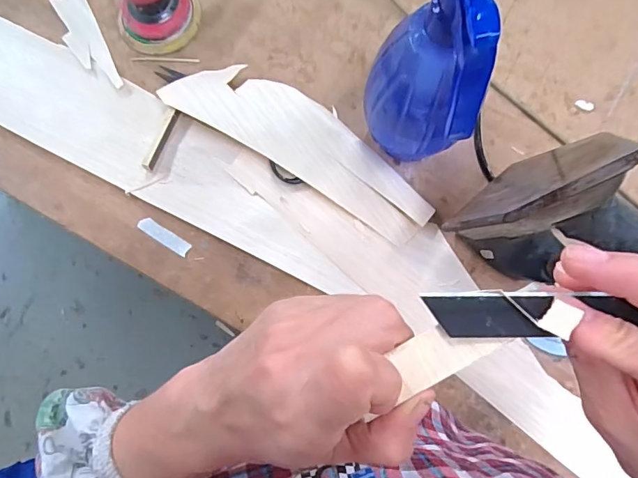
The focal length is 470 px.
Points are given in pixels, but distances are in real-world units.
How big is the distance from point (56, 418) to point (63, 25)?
2.028 ft

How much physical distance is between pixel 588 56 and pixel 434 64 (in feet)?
1.076

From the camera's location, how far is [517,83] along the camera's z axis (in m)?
0.657

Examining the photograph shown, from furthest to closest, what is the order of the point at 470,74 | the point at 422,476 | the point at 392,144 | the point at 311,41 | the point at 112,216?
the point at 311,41 > the point at 112,216 > the point at 392,144 > the point at 470,74 > the point at 422,476

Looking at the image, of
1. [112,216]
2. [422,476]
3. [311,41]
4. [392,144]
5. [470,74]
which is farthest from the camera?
[311,41]

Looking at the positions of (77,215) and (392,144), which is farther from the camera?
(77,215)

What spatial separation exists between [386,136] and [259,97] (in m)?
0.183

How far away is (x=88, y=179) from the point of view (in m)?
0.616

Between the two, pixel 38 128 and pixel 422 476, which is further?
pixel 38 128

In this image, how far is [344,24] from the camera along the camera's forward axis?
0.680 metres

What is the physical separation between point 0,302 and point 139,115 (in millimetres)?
1055

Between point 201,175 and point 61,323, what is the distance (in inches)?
37.84

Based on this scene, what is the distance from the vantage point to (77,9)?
2.207 feet

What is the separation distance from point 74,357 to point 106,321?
0.134 metres

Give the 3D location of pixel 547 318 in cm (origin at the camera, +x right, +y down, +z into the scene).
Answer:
(8.3, 3.0, 17.6)

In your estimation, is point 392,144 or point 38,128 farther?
point 38,128

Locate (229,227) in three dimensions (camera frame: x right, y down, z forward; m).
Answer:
(-0.117, -0.014, 0.604)

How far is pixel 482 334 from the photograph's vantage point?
0.177m

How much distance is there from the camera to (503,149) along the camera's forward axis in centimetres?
63.9

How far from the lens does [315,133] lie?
616 mm

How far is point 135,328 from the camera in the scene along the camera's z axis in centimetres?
132.5

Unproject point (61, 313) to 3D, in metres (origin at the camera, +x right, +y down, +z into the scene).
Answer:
(-0.750, 0.218, 1.299)

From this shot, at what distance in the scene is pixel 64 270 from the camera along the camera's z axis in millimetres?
1335
